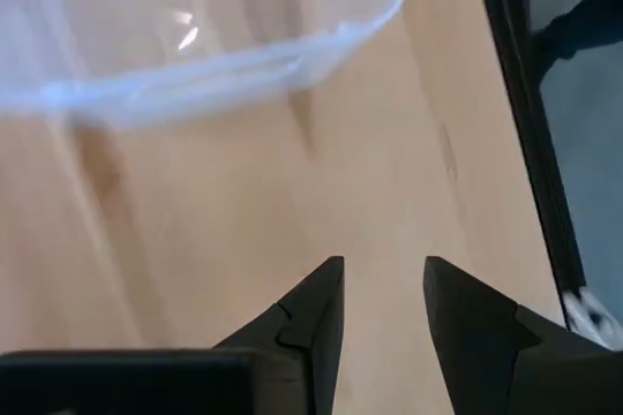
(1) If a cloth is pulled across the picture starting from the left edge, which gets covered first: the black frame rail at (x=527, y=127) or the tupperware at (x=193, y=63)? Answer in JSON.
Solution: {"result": "the tupperware"}
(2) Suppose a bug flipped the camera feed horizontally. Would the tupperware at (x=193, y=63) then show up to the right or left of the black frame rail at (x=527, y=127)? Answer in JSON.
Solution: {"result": "right"}
